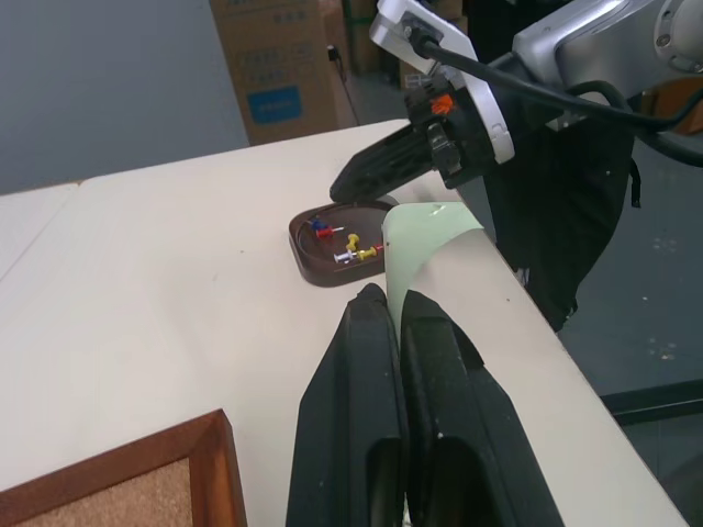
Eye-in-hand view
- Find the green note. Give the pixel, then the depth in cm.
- x=423, y=247, 8.9 centimetres
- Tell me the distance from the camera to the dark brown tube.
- dark brown tube not visible
